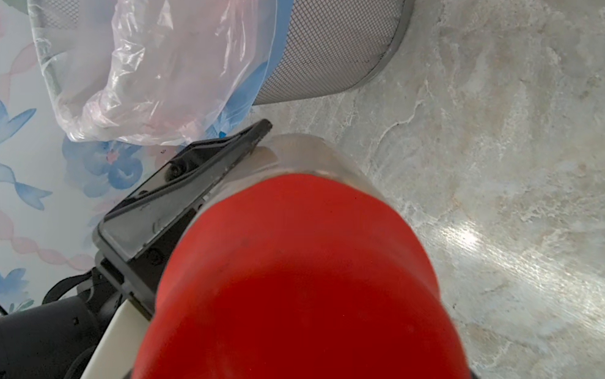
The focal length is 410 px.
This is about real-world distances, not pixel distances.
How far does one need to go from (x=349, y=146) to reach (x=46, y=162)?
0.480m

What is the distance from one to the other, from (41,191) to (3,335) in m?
0.519

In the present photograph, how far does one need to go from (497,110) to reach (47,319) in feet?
1.153

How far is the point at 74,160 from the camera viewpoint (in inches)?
26.38

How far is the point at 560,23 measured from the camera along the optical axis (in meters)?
0.303

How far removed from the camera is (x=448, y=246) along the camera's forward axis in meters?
0.408

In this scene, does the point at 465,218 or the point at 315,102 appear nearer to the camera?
the point at 465,218

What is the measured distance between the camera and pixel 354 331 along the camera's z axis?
0.072 metres

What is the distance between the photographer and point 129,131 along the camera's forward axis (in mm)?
274

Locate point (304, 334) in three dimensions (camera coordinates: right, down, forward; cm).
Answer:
(0.0, 2.2, 7.1)

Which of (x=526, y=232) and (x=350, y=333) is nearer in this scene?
(x=350, y=333)

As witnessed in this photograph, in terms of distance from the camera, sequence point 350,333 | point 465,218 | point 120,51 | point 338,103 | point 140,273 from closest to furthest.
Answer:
point 350,333
point 140,273
point 120,51
point 465,218
point 338,103

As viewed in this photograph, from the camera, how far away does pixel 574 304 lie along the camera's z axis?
33.3cm

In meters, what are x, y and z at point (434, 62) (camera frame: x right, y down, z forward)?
(0.127, -0.116, 0.386)

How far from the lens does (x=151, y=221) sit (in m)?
0.171

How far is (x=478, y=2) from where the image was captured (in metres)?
0.345

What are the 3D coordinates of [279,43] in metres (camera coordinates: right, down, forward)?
(-0.017, -0.096, 0.280)

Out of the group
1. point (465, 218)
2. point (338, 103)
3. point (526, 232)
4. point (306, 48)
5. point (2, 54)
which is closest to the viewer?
point (306, 48)

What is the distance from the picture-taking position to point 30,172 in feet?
2.069

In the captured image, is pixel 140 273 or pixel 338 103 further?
pixel 338 103

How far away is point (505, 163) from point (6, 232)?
2.287 ft

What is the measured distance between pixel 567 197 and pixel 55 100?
16.56 inches

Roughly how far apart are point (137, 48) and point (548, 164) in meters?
0.312
